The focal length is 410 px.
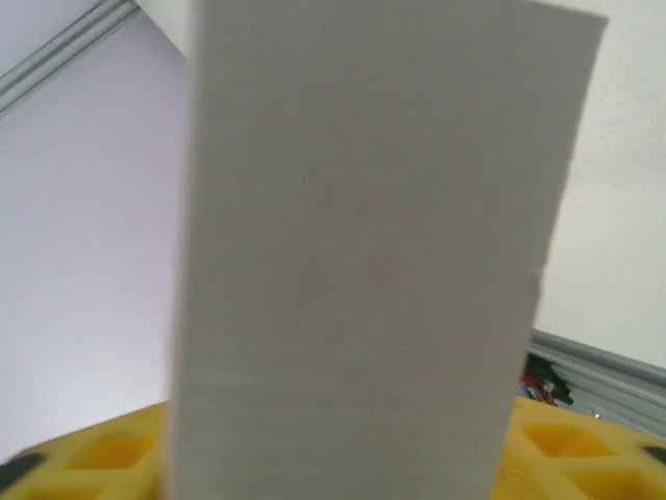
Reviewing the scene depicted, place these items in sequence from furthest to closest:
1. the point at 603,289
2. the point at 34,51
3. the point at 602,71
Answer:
the point at 34,51 → the point at 603,289 → the point at 602,71

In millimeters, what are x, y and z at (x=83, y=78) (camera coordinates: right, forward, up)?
(-422, 675, 287)

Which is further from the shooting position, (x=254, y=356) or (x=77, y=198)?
(x=77, y=198)

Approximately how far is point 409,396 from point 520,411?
0.111 feet

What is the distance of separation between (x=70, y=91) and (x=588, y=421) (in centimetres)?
82.7

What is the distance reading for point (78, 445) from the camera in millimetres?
65

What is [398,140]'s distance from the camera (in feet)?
0.158

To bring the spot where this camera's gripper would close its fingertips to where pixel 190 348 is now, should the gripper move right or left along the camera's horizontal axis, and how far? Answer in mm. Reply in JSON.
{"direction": "left", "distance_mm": 19}

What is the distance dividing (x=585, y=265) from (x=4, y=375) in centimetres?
83.3

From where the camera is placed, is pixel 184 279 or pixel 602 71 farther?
pixel 602 71

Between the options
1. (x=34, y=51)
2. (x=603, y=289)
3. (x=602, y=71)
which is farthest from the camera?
(x=34, y=51)

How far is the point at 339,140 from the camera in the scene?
0.048 meters

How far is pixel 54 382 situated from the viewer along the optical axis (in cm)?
68.1

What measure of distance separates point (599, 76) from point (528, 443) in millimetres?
150

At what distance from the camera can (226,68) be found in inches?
1.78

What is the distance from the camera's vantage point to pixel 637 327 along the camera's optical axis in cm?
25.8

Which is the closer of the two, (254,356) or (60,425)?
(254,356)

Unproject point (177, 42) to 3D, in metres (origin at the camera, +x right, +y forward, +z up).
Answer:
(-0.252, 0.642, 0.330)

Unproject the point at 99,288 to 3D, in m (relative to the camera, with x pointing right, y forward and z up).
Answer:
(-0.404, 0.691, -0.066)

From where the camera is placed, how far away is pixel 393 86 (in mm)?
47

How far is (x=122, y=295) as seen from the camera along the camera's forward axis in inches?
27.60

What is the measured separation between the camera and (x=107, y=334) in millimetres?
699

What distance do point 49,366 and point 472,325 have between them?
2.694 feet

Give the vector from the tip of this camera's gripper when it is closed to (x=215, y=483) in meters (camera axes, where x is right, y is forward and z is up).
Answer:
(-0.017, -0.040, 0.005)

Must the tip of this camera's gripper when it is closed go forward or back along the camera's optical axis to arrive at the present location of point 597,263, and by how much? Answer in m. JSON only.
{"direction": "forward", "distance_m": 0.145}

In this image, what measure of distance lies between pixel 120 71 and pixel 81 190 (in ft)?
0.700

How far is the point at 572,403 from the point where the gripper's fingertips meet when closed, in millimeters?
458
